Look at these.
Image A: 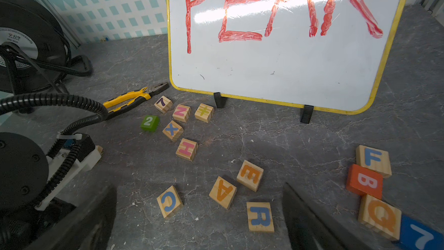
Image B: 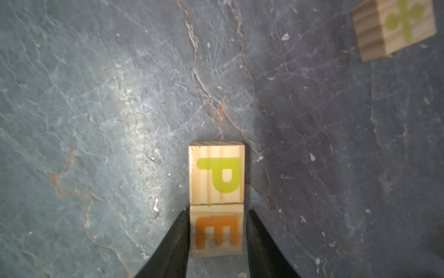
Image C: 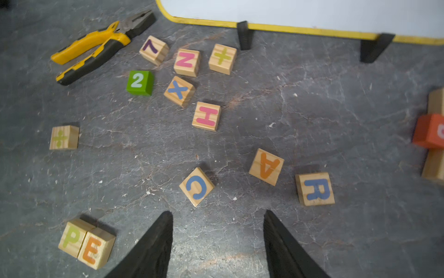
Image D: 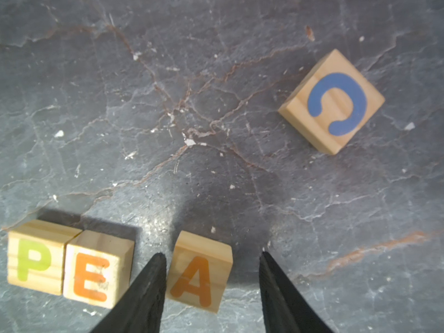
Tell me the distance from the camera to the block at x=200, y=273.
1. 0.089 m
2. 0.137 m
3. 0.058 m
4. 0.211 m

1

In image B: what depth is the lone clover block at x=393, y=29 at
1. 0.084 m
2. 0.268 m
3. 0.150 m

1

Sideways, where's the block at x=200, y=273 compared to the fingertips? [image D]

0.007 m to the left.

